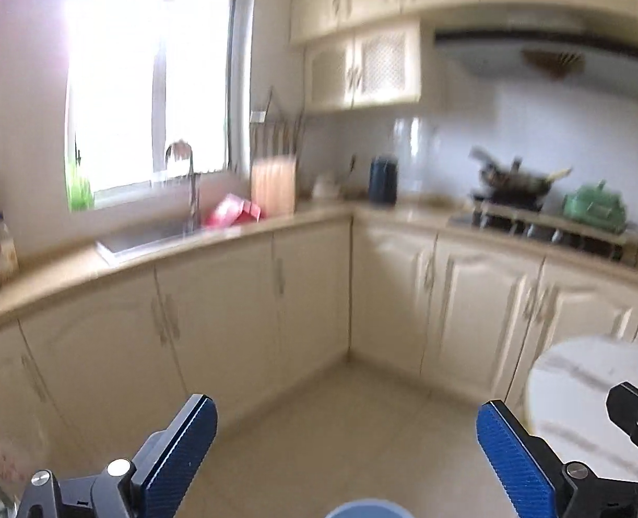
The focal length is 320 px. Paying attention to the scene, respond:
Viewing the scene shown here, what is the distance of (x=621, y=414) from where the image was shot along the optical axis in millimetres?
100

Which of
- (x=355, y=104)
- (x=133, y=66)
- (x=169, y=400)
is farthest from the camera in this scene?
(x=355, y=104)

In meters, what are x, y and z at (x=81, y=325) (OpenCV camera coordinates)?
(-0.655, 0.153, 0.752)

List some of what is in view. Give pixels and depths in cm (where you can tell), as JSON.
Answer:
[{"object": "green kettle", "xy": [595, 207], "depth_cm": 83.8}, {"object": "sink", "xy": [156, 241]}, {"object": "wok", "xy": [517, 186], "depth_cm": 108.2}]

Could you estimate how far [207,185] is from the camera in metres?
1.52

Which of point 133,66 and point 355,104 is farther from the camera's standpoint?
point 355,104

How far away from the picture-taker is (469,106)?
147.8 cm

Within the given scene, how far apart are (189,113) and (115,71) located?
1.532ft

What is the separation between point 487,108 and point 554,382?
1440mm

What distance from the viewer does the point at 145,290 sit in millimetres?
892

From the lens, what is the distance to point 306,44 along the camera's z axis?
1680 mm

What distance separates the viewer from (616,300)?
764 mm

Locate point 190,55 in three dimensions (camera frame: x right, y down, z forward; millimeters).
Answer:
(-661, -1071, 1428)

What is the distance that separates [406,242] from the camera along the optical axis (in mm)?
1314

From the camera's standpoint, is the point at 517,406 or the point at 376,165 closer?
the point at 517,406

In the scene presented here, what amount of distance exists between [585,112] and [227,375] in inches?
74.41

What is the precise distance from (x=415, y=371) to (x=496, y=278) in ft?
1.99

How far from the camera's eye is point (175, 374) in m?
0.99
